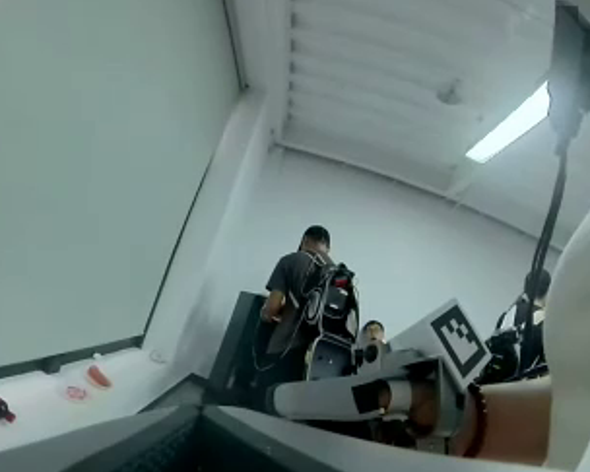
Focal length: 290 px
Measured from the camera, is pixel column 185, row 26 farther than pixel column 162, row 8?

yep

How much further from the lens than pixel column 158, row 43 is pixel column 346, row 94? A rough figure will do.

roughly 162 centimetres

Nearer to camera: pixel column 367, row 109, or pixel column 424, row 67?

pixel column 424, row 67

How far from the camera would you say pixel column 424, row 249 is? A rough figure will do.

roughly 332 centimetres

